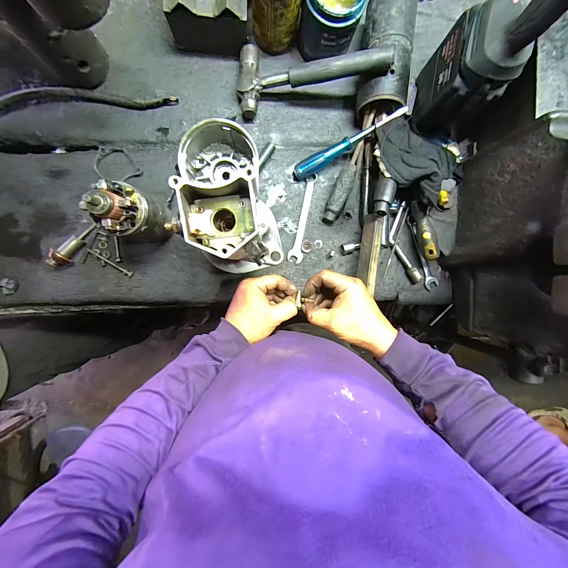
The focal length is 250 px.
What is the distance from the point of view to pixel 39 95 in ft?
1.37

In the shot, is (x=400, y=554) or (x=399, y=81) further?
(x=399, y=81)

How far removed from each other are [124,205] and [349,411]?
356 millimetres

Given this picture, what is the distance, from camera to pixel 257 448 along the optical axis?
7.88 inches

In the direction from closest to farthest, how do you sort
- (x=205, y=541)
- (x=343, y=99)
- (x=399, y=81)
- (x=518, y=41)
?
(x=205, y=541) < (x=518, y=41) < (x=399, y=81) < (x=343, y=99)

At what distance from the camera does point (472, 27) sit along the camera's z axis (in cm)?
33.4

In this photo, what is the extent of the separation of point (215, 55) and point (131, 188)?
0.970 feet

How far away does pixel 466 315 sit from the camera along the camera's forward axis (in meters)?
0.46

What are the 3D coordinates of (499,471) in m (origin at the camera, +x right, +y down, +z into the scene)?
(0.227, 0.198, 0.268)

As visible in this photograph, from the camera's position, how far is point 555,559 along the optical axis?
13.6 cm

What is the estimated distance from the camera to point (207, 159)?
29.5 centimetres

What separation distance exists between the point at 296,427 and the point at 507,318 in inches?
14.98

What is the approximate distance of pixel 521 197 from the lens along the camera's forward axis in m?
0.34

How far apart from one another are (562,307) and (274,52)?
0.56 metres

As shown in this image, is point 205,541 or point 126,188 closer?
point 205,541

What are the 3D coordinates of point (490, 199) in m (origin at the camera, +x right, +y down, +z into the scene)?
(0.314, -0.129, 0.386)

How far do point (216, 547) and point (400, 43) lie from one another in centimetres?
60.6

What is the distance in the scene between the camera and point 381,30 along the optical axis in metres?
0.39

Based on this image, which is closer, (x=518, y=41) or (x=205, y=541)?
(x=205, y=541)

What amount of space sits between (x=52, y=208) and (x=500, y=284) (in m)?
0.77

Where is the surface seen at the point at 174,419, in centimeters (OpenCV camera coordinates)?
(-12.6, 15.5, 29.1)

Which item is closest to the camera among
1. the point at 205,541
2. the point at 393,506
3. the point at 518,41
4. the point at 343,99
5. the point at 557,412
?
the point at 205,541

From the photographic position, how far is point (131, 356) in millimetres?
1268
